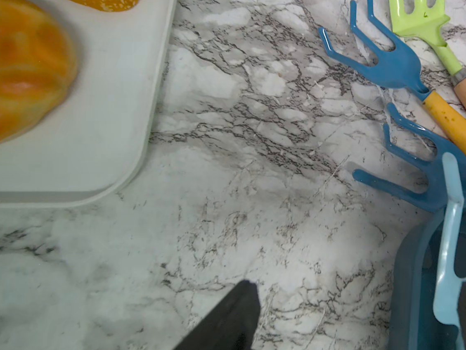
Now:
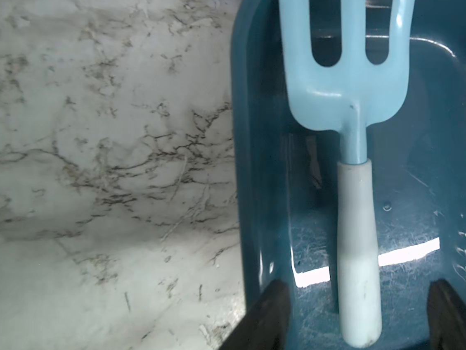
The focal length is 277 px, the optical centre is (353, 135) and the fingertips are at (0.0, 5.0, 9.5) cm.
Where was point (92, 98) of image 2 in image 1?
[276, 251]
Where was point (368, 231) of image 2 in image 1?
out of view
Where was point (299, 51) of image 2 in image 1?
[447, 267]
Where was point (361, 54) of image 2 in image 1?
out of view
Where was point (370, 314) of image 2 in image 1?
out of view
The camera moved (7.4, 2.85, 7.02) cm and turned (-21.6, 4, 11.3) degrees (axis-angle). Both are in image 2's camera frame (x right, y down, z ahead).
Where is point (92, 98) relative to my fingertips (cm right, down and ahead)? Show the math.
In image 1: (276, 251)
Lens distortion: small
Without the rotation = (276, 251) rotated by (21.6, -4, -11.3) degrees = (275, 156)
Disparity in x = 275 − 92 = 183 px
Pixels from centre = 275 − 353 = -78 px
Depth = (focal length × move right − pixels from centre × move ahead) ÷ disparity = (277 × 7.4 − (-78) × 7.02) ÷ 183 = (2049.8 − (-547.56)) ÷ 183 = 2597.36 ÷ 183 = 14.2 cm
Right of the camera = (x − centre x) × depth ÷ focal length = (92 − 353) × 14.2 ÷ 277 = -13.4 cm
Down from the camera = (y − centre y) × depth ÷ focal length = (98 − 135) × 14.2 ÷ 277 = -1.9 cm
Offset = (right, down, depth) − fingertips = (-13.4, -1.9, 14.2) − (0.0, 5.0, 9.5) = (-13.4, -6.9, 4.7) cm
Between the fingers? no
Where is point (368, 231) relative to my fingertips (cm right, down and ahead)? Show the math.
In image 1: out of view, so can't triangulate
Depth ≈ 13.1 cm
Right of the camera ≈ 0.7 cm
Down from the camera ≈ 4.2 cm
Offset = (right, down, depth) − fingertips = (0.7, 4.2, 13.1) − (0.0, 5.0, 9.5) = (0.7, -0.8, 3.6) cm
Between the fingers? no
